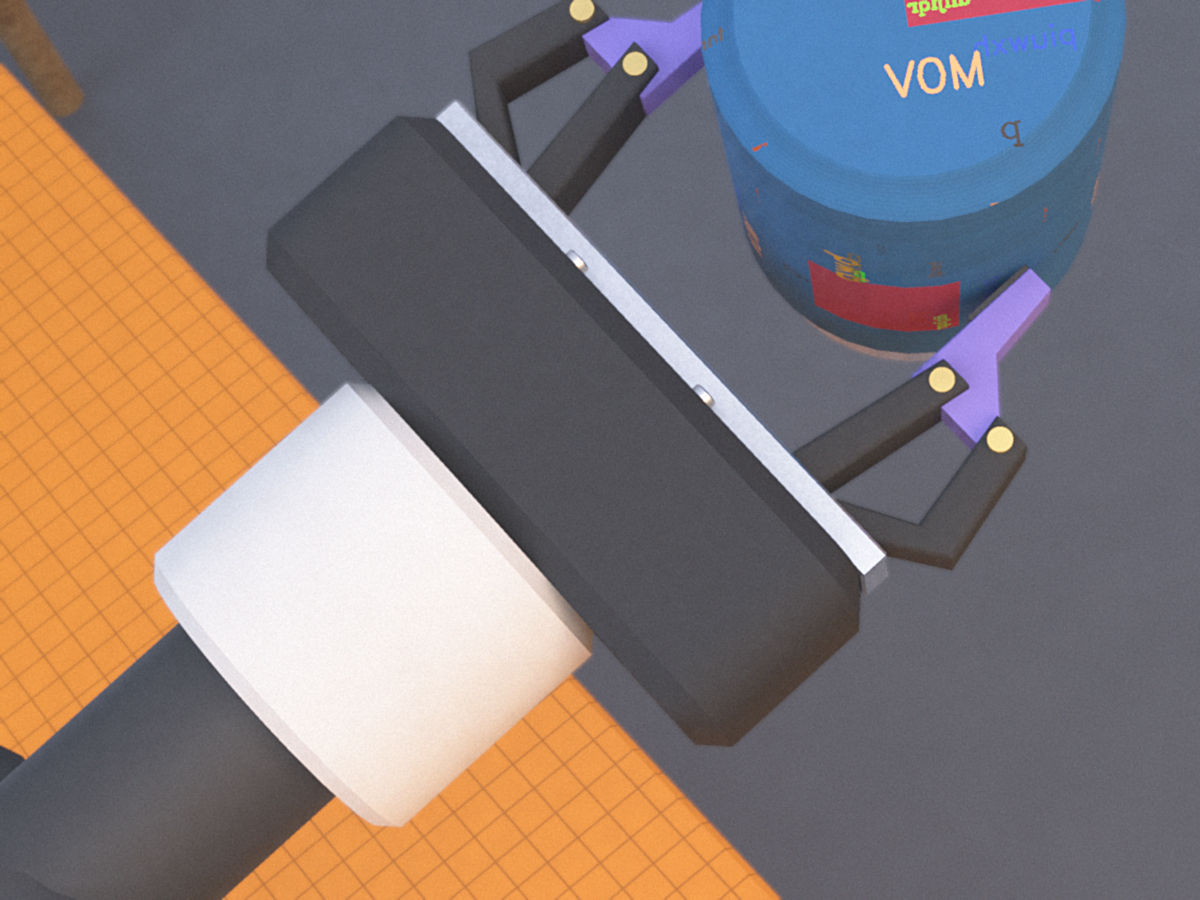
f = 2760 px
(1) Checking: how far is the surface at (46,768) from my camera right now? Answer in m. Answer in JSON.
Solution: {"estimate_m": 0.490}
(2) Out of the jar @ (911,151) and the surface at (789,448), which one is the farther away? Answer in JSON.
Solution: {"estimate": "surface at (789,448)"}
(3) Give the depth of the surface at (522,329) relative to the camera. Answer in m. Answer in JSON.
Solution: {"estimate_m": 0.486}
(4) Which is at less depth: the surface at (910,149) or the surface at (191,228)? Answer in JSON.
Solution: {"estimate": "surface at (910,149)"}
